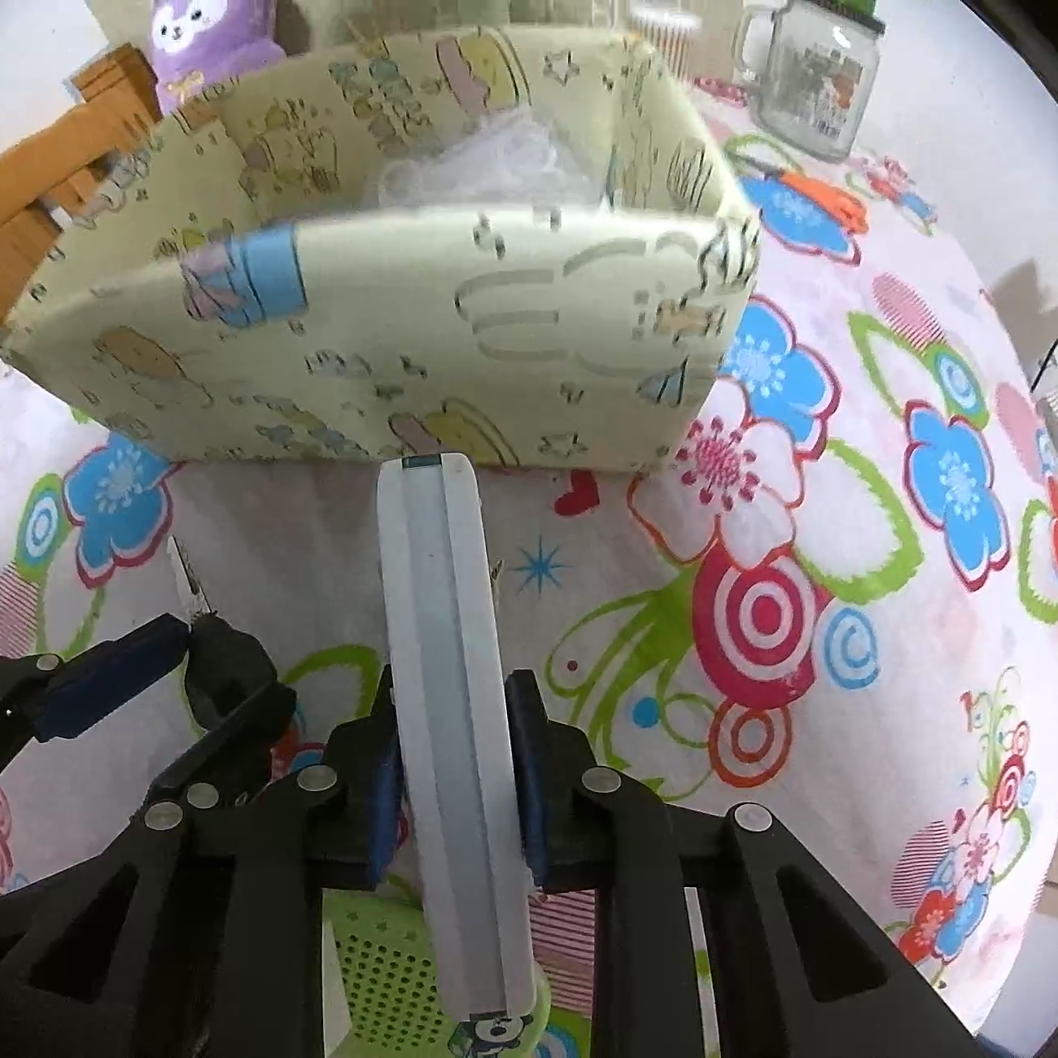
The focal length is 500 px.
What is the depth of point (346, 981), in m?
0.116
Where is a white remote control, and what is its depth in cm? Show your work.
Location: (442, 652)
Edge pixels: (399, 747), (508, 732)
Size in pixels = sqrt((508 - 399)^2 + (747 - 732)^2) = 110 px
Actual size ≈ 2.0 cm
Distance from the camera = focal length * actual size / size in pixels = 500 * 2.0 / 110 = 9.1 cm
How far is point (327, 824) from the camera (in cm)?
7.1
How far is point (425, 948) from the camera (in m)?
0.116
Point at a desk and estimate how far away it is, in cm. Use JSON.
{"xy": [869, 570], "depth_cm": 13.2}
